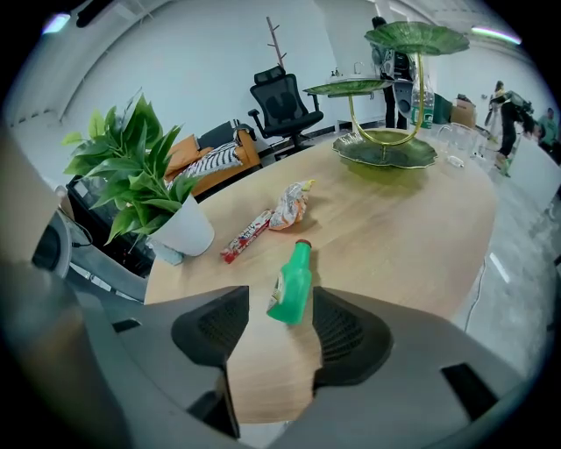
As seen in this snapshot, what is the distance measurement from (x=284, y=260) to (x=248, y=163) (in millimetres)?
1284

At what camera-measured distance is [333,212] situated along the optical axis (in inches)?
8.12

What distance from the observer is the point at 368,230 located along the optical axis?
16.6cm

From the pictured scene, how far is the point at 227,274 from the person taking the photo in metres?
0.192

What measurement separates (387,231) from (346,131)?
87.59 inches

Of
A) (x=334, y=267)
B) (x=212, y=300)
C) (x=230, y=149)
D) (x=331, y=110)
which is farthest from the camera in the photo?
(x=331, y=110)

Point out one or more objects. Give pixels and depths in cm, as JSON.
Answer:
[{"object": "bottle", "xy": [292, 282], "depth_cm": 12.2}, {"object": "red snack bar", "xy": [248, 236], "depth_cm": 21.4}, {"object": "office chair", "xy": [285, 105], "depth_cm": 115.6}, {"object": "crinkled snack packet", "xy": [289, 203], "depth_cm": 19.3}]

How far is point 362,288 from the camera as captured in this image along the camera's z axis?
0.410ft

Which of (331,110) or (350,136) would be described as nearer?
(350,136)

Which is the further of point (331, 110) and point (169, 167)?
point (331, 110)

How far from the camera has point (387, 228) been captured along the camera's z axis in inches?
6.18

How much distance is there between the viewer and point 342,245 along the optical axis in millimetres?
166

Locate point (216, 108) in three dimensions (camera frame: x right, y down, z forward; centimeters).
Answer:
(-77.6, -143.4, 125.3)

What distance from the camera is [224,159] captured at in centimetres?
115.6

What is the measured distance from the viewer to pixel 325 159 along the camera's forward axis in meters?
0.328

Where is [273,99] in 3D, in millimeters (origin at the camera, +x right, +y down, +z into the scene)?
(-66, -1344, 1129)

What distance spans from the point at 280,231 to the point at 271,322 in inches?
5.13

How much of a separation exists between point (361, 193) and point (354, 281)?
0.158 metres
